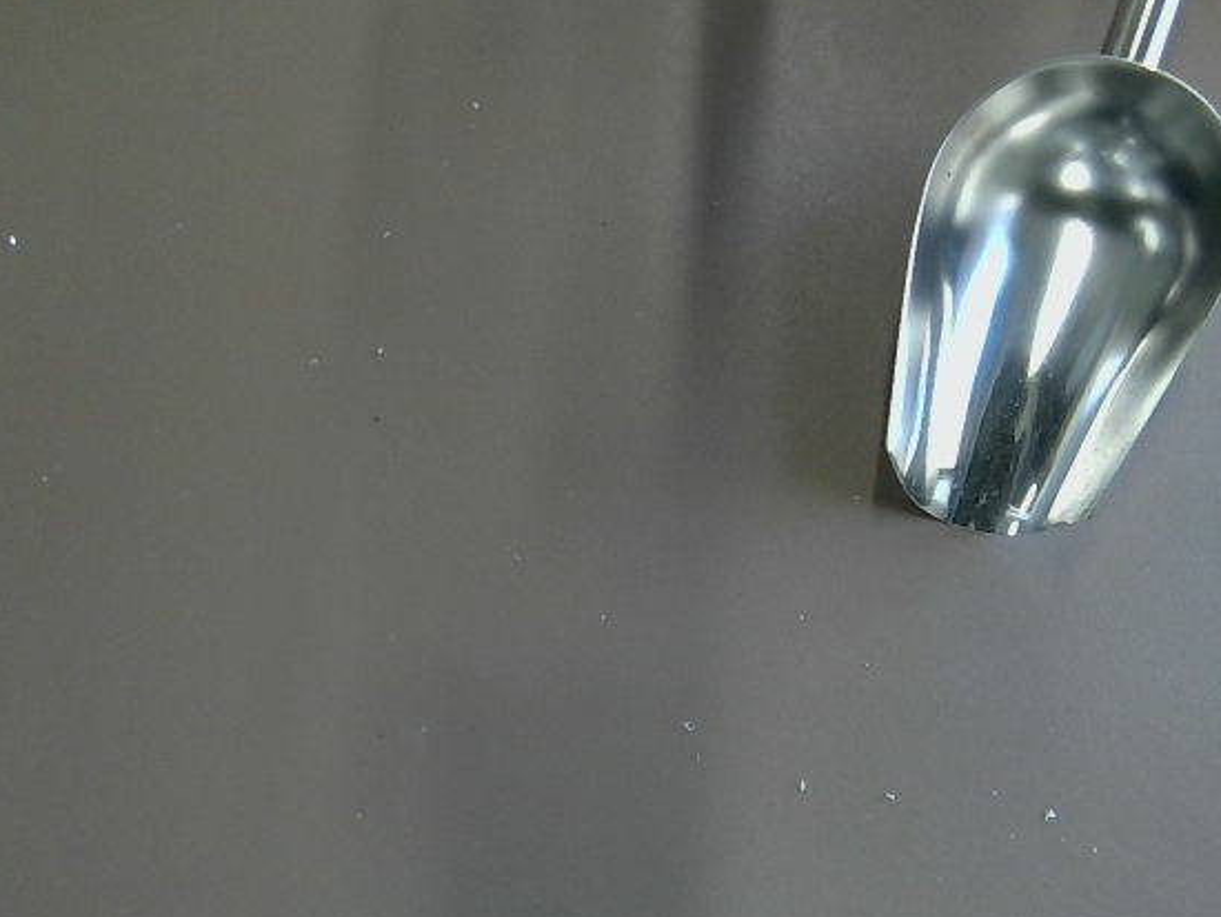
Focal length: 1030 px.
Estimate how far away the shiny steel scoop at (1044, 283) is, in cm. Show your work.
True size ~ 14.8 cm
Endpoints: (919, 507), (1164, 72)
Size in pixels = sqrt((1164 - 919)**2 + (507 - 72)**2) = 499 px
Distance = focal length * true size / size in pixels = 1030 * 14.8 / 499 = 30.5 cm
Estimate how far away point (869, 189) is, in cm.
35.8
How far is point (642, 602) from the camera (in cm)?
34.8
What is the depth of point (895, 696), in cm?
34.1
